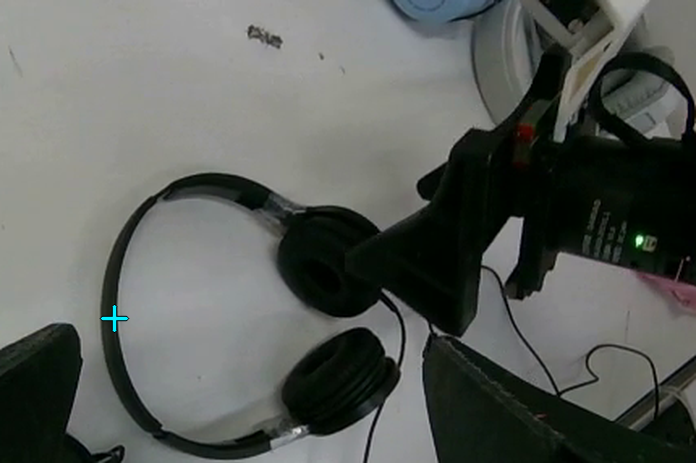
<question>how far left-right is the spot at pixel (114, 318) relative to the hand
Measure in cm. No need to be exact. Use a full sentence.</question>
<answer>To be in line with the spot at pixel (114, 318), the fingertips should slide 8 cm left.</answer>
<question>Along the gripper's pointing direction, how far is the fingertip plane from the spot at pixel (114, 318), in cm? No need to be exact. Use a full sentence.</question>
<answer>In the gripper's forward direction, the gap from the tips to the spot at pixel (114, 318) measures 11 cm.</answer>
